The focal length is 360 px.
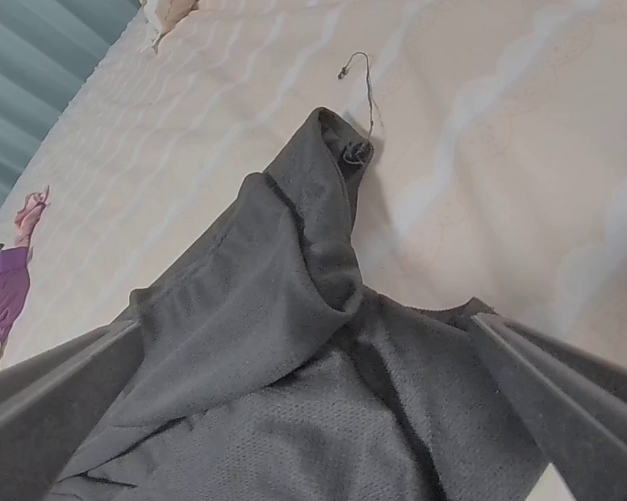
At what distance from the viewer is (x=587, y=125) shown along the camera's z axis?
0.109 m

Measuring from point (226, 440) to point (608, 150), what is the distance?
0.595ft

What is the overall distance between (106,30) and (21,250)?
1.219 m

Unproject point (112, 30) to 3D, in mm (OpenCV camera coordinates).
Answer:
(-886, -906, 1214)

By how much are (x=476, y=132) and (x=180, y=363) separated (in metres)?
0.169

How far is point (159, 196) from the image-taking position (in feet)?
1.000

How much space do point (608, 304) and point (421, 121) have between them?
11.1 cm

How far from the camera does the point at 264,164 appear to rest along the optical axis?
9.04 inches

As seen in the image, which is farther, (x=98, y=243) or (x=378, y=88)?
(x=98, y=243)

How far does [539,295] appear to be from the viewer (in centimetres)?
11.2

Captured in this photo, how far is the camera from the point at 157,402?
168 millimetres

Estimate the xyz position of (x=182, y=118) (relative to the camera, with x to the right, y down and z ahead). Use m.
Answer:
(-0.135, -0.131, 0.335)

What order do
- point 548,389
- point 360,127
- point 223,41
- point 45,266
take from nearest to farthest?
point 548,389 < point 360,127 < point 223,41 < point 45,266

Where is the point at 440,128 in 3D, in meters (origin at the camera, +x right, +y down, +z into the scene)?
(0.059, -0.053, 0.152)

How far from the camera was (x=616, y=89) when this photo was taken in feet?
0.338

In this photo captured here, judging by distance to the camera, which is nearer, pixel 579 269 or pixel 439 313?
pixel 579 269

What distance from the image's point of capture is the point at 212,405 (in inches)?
6.08

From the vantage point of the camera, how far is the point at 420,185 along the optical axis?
0.156 meters

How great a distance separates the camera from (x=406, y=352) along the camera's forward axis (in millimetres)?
122

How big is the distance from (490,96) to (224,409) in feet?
0.575

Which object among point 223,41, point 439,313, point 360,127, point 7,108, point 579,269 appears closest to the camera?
point 579,269

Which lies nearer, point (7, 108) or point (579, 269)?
point (579, 269)

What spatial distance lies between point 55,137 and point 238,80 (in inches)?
38.03
